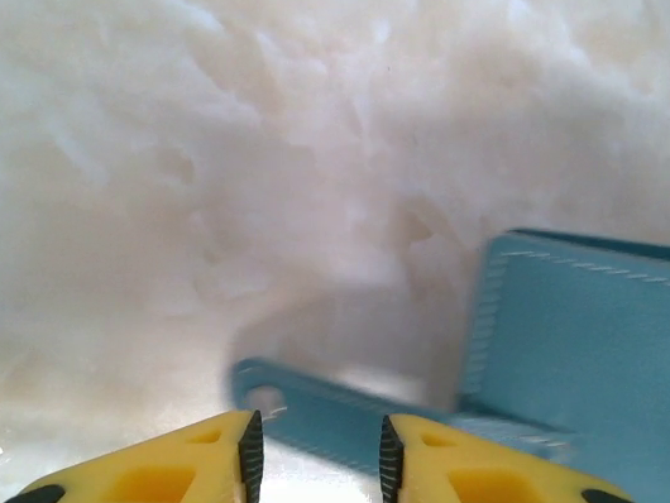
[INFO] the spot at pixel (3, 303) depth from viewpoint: 4.6 inches.
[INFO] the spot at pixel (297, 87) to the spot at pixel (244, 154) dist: 0.9 inches.
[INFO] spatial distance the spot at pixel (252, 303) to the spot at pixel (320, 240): 1.0 inches.
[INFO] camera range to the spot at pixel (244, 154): 5.2 inches.
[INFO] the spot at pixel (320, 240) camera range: 5.4 inches.
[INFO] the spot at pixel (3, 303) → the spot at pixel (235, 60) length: 3.3 inches.
